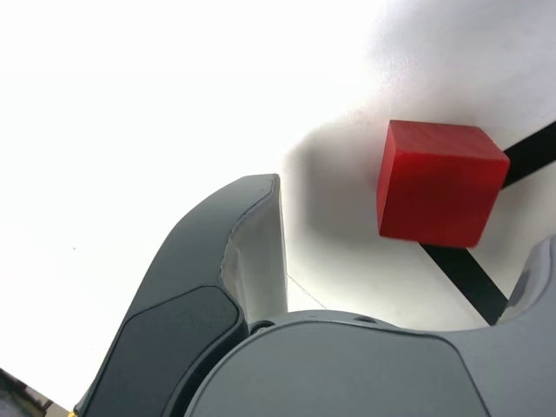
**What's the depth of the spot at pixel 183,51 in this frame? Answer in a sentence.**
The depth of the spot at pixel 183,51 is 16.1cm.

**What distance is there between the spot at pixel 159,129 and the spot at pixel 183,51? Answer in a sentence.**
The vector from the spot at pixel 159,129 to the spot at pixel 183,51 has a length of 4.4cm.

**Would you say the spot at pixel 243,23 or the spot at pixel 71,281 is farther from the camera? Answer in a sentence.**
Between the spot at pixel 243,23 and the spot at pixel 71,281, the one lying at greater depth is the spot at pixel 71,281.

**What's the range from the camera to the spot at pixel 475,226? Answer in a sentence.**
Along the camera's viewing axis, the spot at pixel 475,226 is 12.6cm out.

**Give the depth of the spot at pixel 152,161 relative to the camera. Answer in a sentence.**
The scene depth at the spot at pixel 152,161 is 19.7cm.

**Can you tell how far the spot at pixel 301,100 is from the camera? Answer in a sentence.**
The spot at pixel 301,100 has a depth from the camera of 16.2cm.

**How far is the spot at pixel 159,129 from where the picture was taken? Answer in a sentence.**
The scene depth at the spot at pixel 159,129 is 18.6cm.

